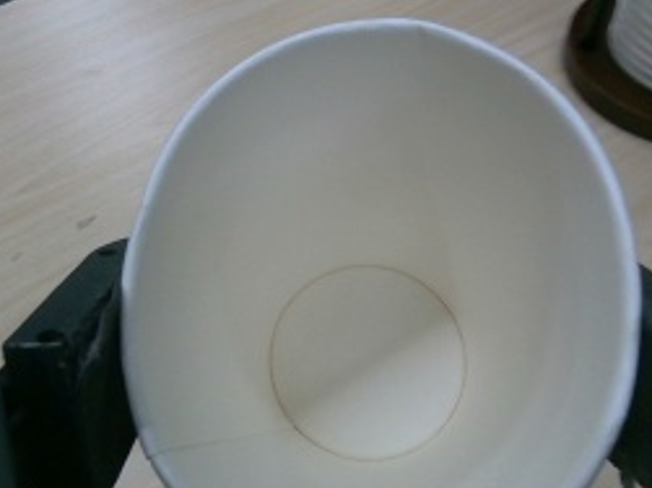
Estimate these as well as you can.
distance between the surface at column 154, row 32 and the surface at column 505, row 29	189 millimetres
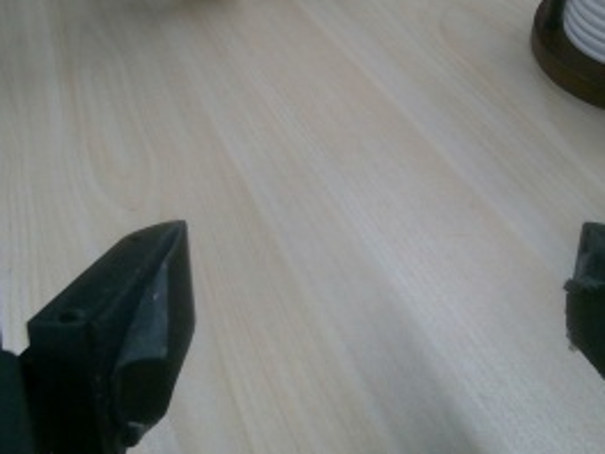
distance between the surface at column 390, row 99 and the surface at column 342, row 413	149 millimetres
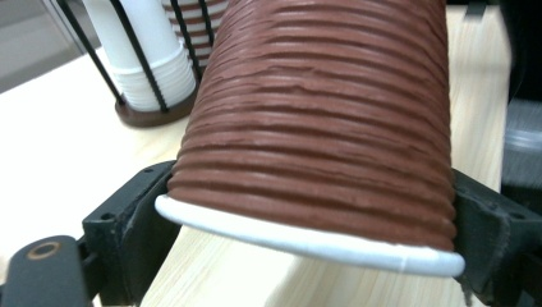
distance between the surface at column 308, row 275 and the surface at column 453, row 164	133 millimetres
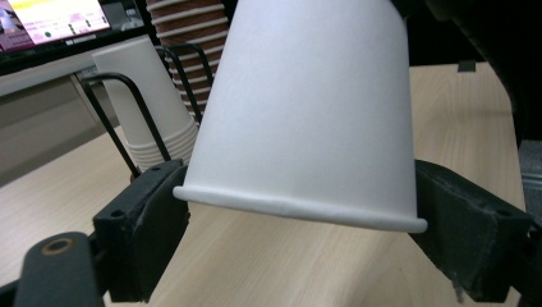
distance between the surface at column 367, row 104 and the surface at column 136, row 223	61 millimetres
